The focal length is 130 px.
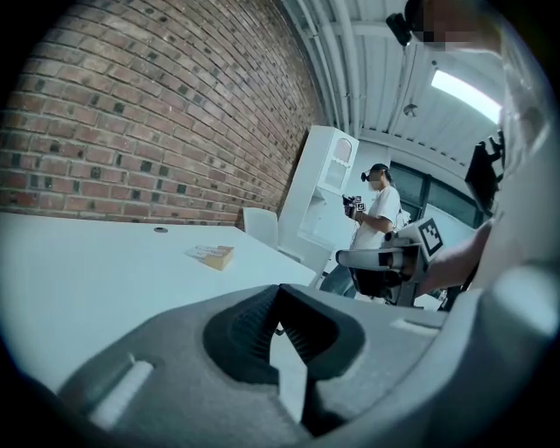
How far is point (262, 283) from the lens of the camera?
39.1 cm

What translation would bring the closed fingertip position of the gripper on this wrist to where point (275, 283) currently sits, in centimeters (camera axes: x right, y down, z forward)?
(-2.3, 14.8, 30.6)

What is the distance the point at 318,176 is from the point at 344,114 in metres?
1.153

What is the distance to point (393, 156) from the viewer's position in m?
1.799

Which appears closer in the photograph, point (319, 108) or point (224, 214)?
point (224, 214)

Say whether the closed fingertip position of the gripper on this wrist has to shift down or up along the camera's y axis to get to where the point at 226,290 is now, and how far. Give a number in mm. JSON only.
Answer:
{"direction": "down", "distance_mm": 121}

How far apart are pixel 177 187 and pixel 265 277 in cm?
54.9

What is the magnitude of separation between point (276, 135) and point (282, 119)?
141 mm

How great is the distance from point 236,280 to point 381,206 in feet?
3.742

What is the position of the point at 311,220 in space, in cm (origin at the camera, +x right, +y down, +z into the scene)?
(45.2, -2.5, 183.1)

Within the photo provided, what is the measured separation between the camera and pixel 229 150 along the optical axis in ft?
2.164

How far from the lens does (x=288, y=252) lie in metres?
1.268

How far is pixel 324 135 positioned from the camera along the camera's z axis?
1.127 meters

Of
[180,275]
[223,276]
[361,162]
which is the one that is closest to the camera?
[180,275]

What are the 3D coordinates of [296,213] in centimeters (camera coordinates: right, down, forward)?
(15.5, -9.1, 124.3)

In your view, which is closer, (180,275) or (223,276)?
(180,275)

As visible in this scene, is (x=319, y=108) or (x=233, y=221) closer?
(x=233, y=221)

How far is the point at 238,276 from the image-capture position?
0.384m

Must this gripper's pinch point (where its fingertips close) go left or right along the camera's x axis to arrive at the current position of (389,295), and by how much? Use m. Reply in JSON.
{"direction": "right", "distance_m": 0.183}

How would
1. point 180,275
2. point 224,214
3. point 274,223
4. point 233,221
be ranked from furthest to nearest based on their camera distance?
point 274,223 → point 233,221 → point 224,214 → point 180,275

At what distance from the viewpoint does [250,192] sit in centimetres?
93.5

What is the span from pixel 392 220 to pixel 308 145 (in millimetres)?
1023

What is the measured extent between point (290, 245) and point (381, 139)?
2.381 m

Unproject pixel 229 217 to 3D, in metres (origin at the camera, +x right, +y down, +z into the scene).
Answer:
(-0.337, -0.035, 0.856)

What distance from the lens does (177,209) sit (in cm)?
53.9

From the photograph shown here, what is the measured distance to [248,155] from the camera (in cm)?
78.6

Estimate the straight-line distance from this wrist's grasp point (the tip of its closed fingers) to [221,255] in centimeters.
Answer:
34.2
